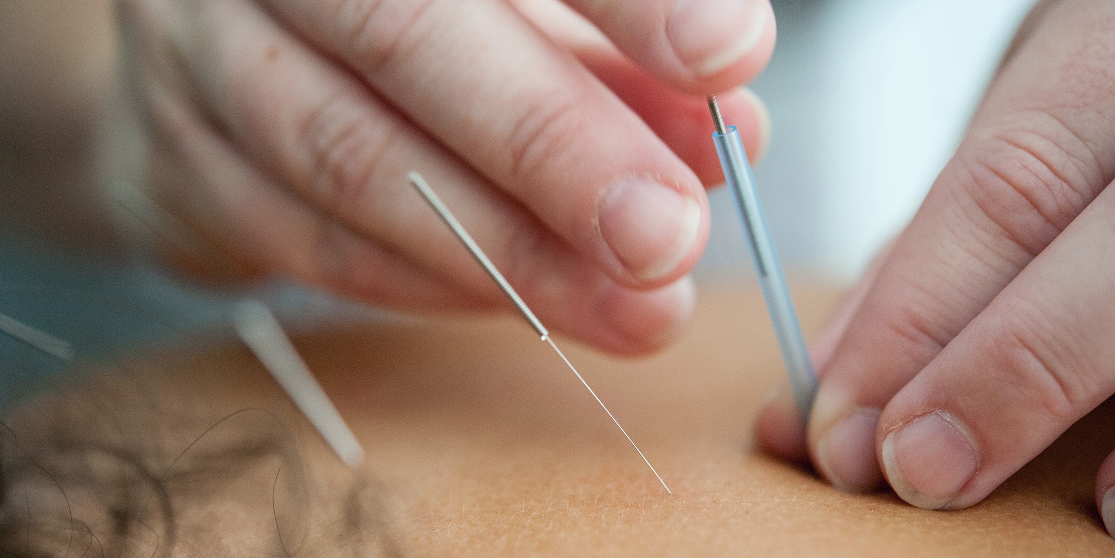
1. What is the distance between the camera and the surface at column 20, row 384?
Approx. 15.5 cm
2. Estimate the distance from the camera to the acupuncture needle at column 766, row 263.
Approx. 13.5 cm
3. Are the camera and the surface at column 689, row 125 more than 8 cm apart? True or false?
True
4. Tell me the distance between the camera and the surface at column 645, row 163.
Approx. 14.6 cm
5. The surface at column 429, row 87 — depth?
Approx. 15.0 cm
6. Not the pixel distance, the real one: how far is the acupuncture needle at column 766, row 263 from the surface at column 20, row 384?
Approx. 11.6 cm
